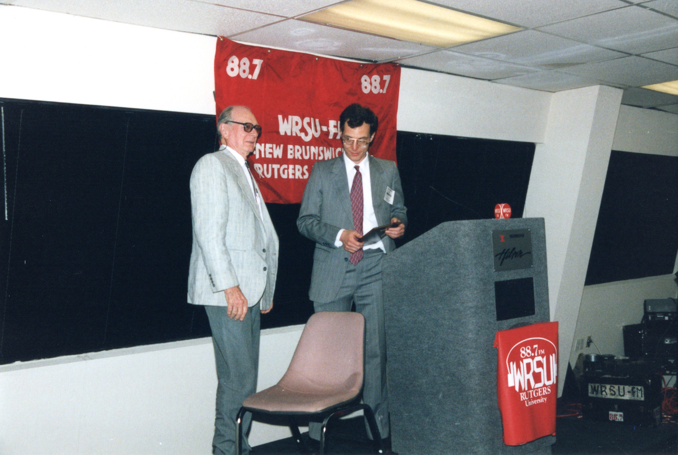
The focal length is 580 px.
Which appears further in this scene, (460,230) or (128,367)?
(128,367)

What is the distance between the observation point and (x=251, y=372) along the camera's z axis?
2.52 meters

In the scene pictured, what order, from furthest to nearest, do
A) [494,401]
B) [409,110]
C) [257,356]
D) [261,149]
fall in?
1. [409,110]
2. [261,149]
3. [257,356]
4. [494,401]

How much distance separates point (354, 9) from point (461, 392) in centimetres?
183

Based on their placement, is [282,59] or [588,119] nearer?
[282,59]

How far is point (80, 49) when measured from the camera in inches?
106

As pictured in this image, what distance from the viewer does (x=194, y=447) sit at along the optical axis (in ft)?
10.3

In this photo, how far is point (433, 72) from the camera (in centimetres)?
417

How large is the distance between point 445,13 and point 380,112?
1027mm

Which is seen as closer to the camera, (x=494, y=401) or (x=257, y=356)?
(x=494, y=401)

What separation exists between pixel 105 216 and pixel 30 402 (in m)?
0.91

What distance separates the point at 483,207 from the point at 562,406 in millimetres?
1697

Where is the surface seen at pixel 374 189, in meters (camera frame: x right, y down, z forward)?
(0.20, -0.21, 3.16)

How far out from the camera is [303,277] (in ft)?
11.9

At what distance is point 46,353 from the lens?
2725mm

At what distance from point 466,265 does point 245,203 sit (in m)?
0.98

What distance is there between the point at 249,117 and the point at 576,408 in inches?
139

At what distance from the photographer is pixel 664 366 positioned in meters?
5.08

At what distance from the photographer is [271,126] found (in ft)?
10.9

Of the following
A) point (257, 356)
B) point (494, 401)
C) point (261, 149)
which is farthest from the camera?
point (261, 149)

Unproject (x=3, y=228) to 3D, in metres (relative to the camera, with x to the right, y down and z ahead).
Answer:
(-1.49, 0.00, 2.57)

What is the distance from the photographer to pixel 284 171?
3.39 m

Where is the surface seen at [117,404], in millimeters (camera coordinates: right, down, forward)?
(-1102, 881, 2879)
